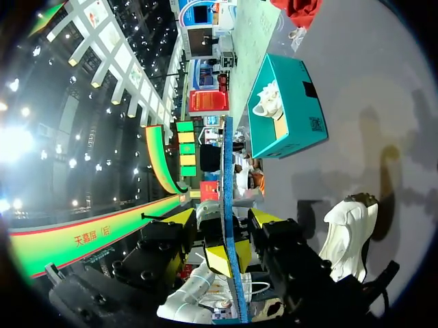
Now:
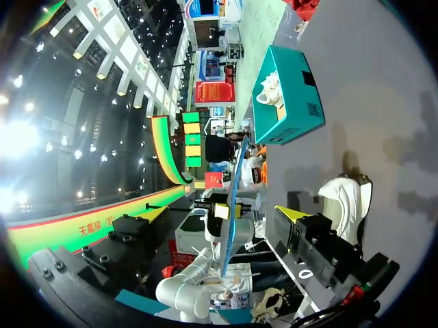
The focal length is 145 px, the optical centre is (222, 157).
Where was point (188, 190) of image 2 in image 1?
[183, 200]
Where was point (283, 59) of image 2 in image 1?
[282, 68]
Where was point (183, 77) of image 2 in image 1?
[177, 86]
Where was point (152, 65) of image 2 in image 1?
[147, 74]
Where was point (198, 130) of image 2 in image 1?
[192, 140]
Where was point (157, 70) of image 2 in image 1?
[151, 79]
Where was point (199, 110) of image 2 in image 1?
[193, 119]
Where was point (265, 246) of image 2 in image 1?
hidden
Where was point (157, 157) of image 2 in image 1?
[151, 167]
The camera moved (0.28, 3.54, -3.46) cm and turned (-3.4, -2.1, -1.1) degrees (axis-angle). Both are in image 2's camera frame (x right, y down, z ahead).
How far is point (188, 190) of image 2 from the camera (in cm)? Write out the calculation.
Match in image 1: (183, 200)
Lens distortion: small
Without the rotation = (183, 200) rotated by (3.4, 2.1, 1.1) degrees = (188, 190)
Disparity in x = 188 - 188 = 0 px, too small to triangulate
Depth ≈ 851.6 cm
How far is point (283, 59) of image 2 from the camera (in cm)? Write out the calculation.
Match in image 1: (282, 68)
Lens distortion: too large to triangulate
Depth ≈ 36.9 cm
